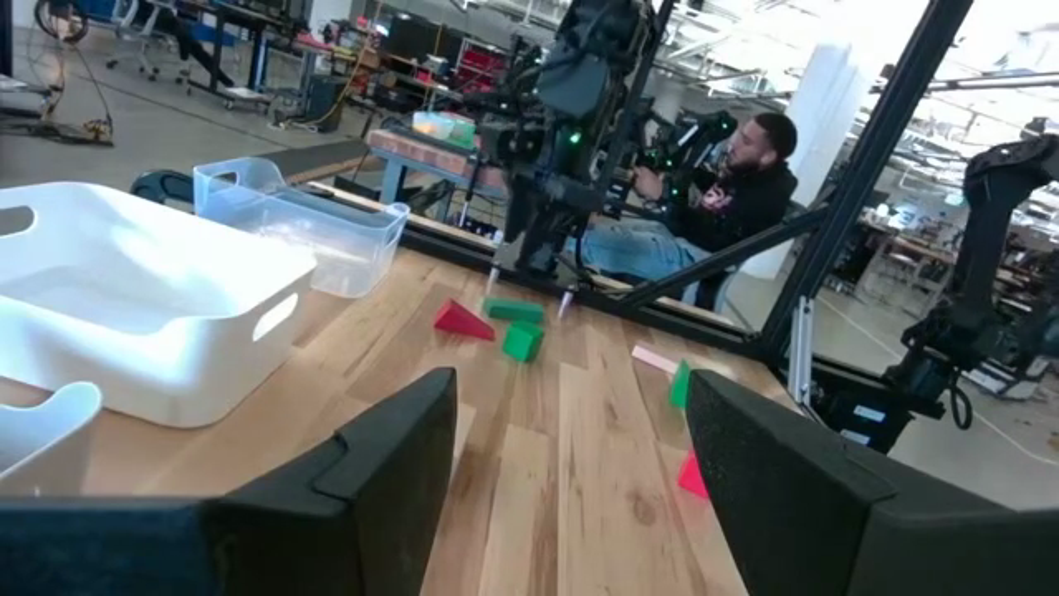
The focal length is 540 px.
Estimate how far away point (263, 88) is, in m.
4.13
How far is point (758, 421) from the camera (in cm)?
8.2
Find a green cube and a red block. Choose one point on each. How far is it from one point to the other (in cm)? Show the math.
Green cube: pixel (523, 338), depth ≈ 55.2 cm
Red block: pixel (457, 322), depth ≈ 56.5 cm
Offset in the image plane ≈ 7.2 cm
Depth offset = 56.5 − 55.2 = 1.3 cm
Straight-line distance = √(offset in the image plane² + depth offset²) = √(7.2² + 1.3²) = 7.3 cm
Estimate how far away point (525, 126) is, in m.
0.55
